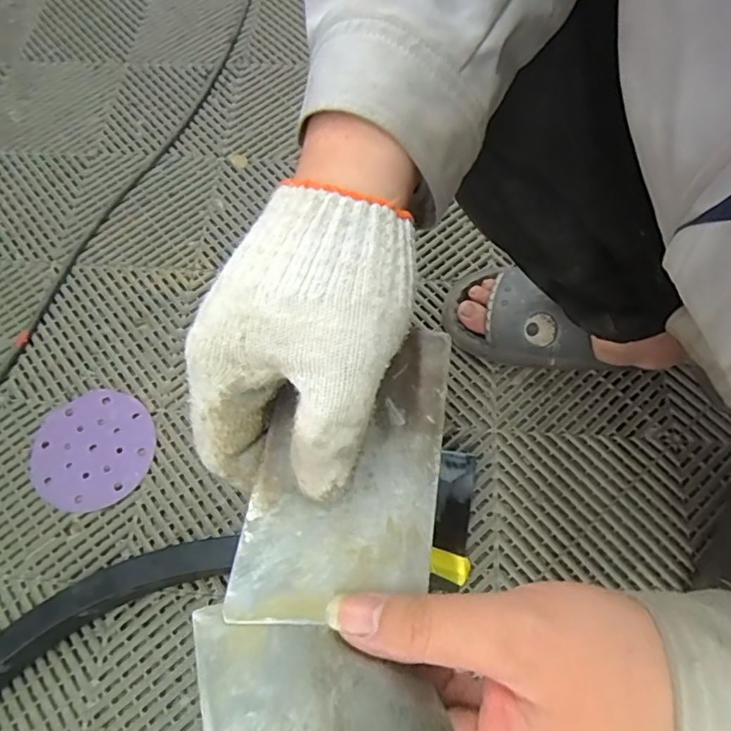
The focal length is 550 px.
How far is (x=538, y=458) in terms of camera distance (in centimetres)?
62.0

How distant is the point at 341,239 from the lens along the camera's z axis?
7.79 inches

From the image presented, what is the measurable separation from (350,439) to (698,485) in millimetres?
541

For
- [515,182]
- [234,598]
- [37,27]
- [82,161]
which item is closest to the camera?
[234,598]

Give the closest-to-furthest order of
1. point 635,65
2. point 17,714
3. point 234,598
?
point 234,598 → point 635,65 → point 17,714

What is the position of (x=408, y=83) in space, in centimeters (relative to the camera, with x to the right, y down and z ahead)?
(1.7, -11.0, 21.5)

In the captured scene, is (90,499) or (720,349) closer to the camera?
(720,349)

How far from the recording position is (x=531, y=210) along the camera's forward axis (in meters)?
0.397

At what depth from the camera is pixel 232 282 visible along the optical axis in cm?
20.6

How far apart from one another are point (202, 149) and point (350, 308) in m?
0.728

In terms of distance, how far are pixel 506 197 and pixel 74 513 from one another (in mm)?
550

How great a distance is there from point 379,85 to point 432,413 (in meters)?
0.136

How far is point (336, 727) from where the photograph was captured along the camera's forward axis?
17.4cm

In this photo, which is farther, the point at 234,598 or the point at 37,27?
the point at 37,27

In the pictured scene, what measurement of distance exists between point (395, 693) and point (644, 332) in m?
0.478

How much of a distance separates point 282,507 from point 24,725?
0.508 metres

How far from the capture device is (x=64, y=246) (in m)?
0.738

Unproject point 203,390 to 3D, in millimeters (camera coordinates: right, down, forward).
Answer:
(-62, 10, 210)

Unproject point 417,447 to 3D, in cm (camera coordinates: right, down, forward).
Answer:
(2.3, 3.6, 23.9)

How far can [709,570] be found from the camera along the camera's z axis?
548mm

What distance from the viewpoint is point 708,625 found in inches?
7.13

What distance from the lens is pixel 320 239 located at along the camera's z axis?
0.198m

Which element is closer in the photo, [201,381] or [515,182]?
[201,381]
